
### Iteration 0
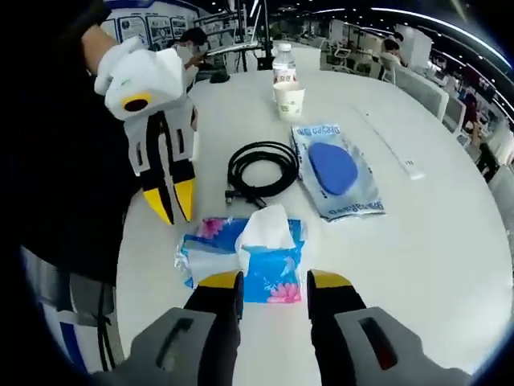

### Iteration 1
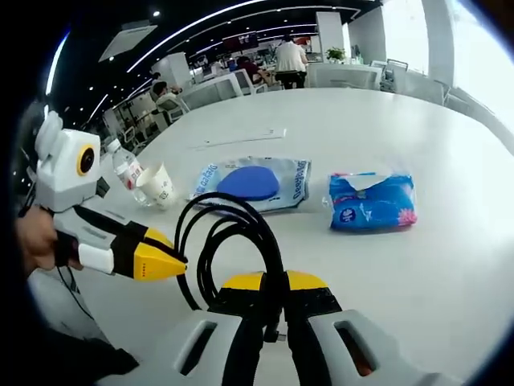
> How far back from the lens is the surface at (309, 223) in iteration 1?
9.2 inches
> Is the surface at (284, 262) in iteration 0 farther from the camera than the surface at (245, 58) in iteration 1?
No
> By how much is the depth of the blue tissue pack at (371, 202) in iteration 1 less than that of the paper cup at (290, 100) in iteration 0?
4.8 inches
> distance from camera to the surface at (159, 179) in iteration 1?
10.9 inches
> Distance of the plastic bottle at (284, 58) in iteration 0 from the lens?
12.3 inches
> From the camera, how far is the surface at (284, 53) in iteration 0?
11.9 inches
